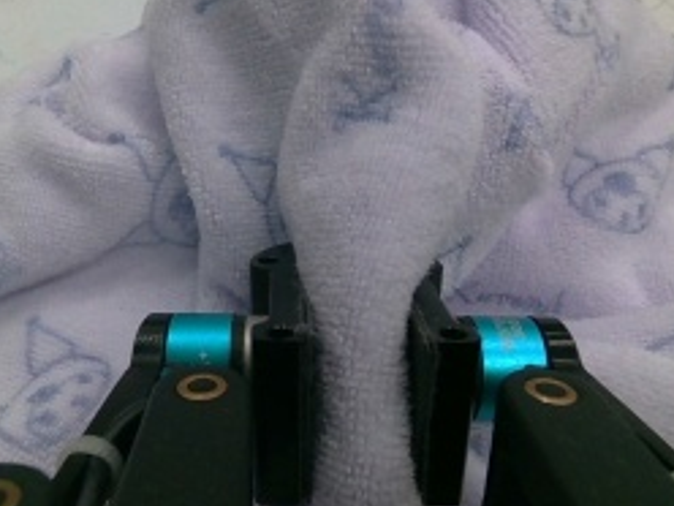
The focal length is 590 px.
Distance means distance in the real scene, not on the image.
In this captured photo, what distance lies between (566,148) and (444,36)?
1.28 inches

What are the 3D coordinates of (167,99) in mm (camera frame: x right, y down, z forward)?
(-31, -28, 106)

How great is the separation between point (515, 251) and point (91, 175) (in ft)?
0.259

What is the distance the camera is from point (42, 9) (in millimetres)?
190

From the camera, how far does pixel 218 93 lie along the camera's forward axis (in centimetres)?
10.4

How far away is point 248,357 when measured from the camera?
0.079 metres

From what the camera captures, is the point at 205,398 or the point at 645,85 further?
the point at 645,85

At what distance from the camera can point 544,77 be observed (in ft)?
0.330

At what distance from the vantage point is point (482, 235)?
0.100 metres

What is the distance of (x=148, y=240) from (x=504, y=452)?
8.7 centimetres

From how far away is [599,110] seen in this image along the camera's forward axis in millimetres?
113

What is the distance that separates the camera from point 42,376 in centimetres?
10.4

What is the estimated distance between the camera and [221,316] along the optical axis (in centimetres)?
8.3

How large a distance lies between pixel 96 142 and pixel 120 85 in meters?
0.016

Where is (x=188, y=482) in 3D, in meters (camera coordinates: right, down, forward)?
(-0.014, 0.021, 0.053)

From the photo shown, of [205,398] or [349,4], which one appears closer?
[205,398]

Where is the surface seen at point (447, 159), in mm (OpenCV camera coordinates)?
(16, -14, 89)

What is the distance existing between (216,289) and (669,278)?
0.080 meters

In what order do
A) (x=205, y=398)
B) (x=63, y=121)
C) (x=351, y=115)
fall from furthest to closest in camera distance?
(x=63, y=121)
(x=351, y=115)
(x=205, y=398)

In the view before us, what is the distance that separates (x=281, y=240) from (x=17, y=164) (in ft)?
0.174

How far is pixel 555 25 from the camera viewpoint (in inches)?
4.05

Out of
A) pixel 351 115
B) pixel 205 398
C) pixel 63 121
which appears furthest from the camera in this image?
pixel 63 121
